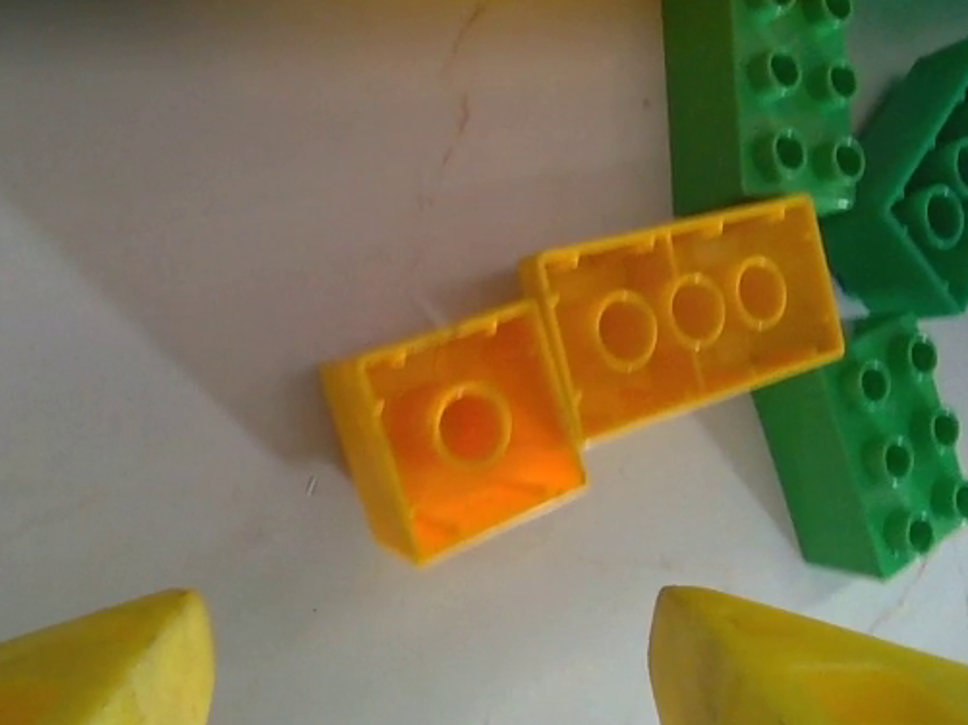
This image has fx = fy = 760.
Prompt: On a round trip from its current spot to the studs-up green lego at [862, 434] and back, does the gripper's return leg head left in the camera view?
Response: Yes

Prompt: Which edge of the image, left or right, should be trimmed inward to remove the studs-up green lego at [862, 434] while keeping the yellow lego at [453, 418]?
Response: Right

